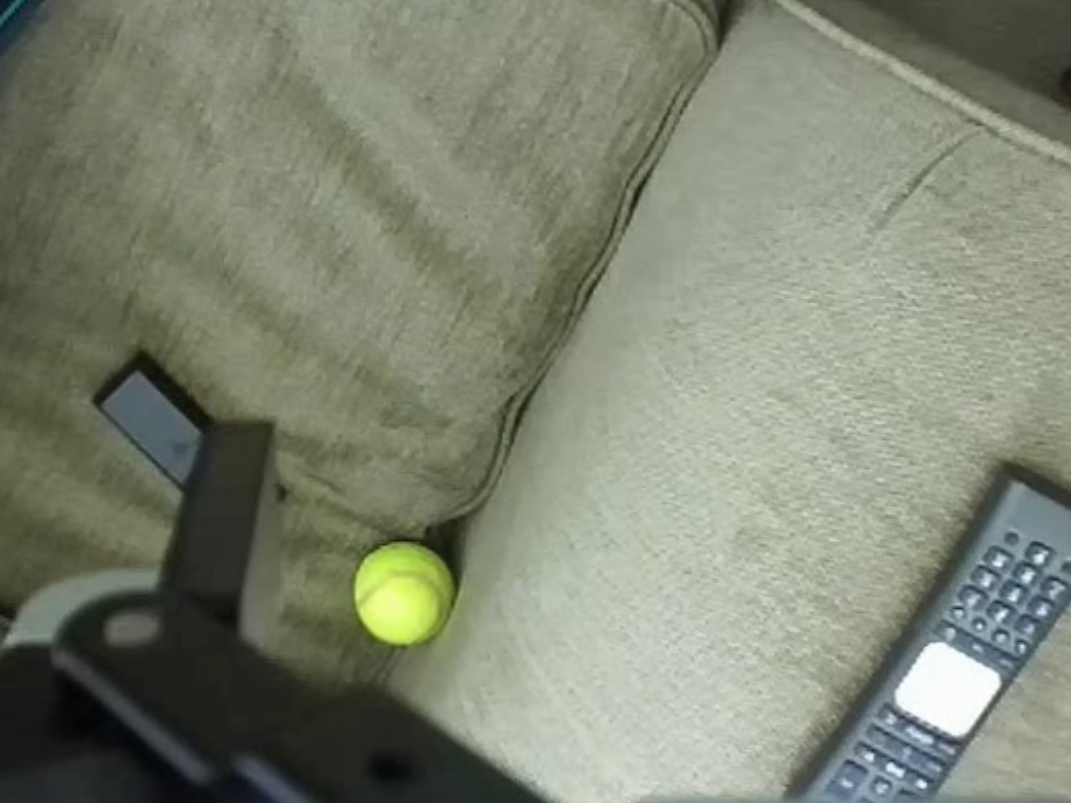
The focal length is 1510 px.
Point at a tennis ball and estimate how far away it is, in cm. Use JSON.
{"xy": [402, 594], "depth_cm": 62.1}
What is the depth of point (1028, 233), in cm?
50.2
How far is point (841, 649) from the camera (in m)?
0.517
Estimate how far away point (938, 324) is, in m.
0.509
